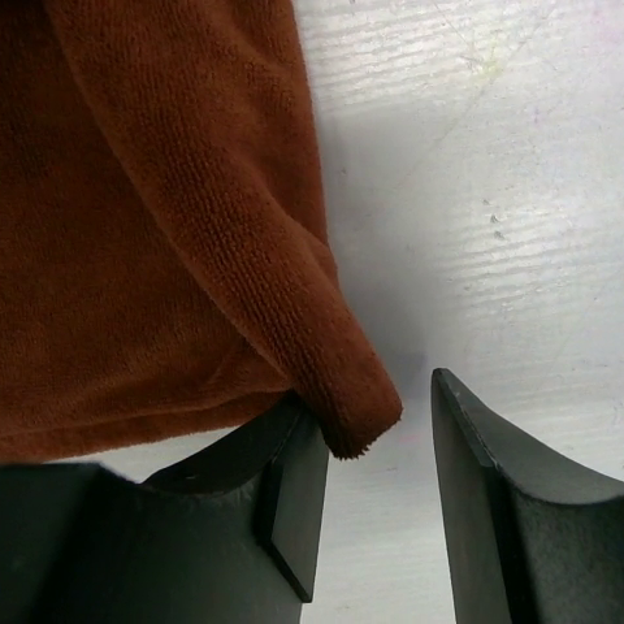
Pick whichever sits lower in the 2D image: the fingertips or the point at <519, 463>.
the point at <519, 463>
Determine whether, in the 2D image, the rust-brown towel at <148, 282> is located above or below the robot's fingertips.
above
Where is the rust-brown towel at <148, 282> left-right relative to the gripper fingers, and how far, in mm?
left: 71 mm
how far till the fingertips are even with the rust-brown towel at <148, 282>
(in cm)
approximately 2.6 cm
